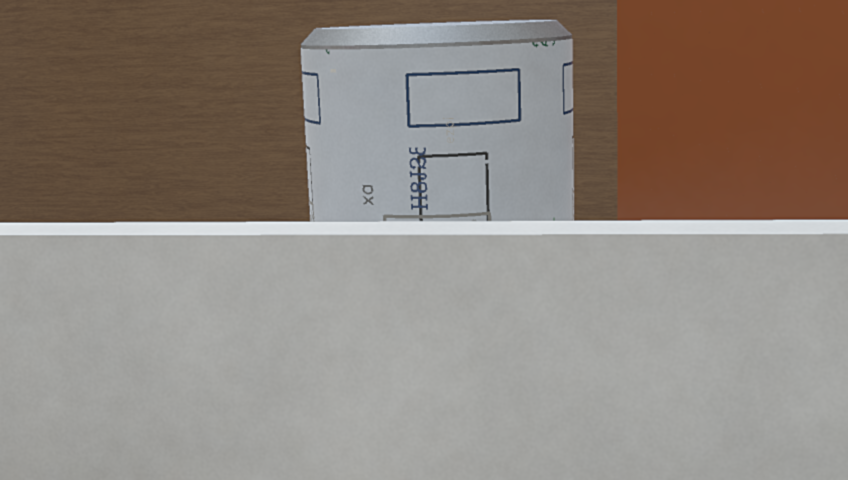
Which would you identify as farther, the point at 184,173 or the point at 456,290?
the point at 184,173

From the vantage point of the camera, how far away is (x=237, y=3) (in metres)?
3.255

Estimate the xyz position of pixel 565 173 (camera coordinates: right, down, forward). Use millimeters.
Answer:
(38, -18, 303)

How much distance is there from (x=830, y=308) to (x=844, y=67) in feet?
3.043

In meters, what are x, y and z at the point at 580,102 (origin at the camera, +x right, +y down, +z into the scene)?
(0.421, -0.370, 3.061)

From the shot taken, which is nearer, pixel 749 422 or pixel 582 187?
pixel 749 422

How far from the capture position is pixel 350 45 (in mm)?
283

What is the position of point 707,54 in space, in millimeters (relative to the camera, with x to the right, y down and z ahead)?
(332, -217, 1331)

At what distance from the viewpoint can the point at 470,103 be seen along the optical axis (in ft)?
0.917

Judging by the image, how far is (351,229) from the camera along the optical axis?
0.208 meters

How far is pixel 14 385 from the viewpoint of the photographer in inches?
8.72

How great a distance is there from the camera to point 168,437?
21.8 centimetres

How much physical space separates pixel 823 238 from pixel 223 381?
0.110 m

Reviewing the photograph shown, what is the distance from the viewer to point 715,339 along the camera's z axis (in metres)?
0.196

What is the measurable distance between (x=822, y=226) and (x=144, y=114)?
3.351 meters

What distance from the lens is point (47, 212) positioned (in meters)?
3.554

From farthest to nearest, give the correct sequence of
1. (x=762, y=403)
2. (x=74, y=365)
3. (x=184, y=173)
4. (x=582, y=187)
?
1. (x=184, y=173)
2. (x=582, y=187)
3. (x=74, y=365)
4. (x=762, y=403)

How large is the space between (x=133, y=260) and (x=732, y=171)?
115.3 cm

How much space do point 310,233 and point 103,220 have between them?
344.2cm

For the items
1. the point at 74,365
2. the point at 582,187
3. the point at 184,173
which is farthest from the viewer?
the point at 184,173

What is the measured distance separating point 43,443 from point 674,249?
4.99 inches

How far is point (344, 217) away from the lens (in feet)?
0.967

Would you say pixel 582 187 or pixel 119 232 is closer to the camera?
pixel 119 232
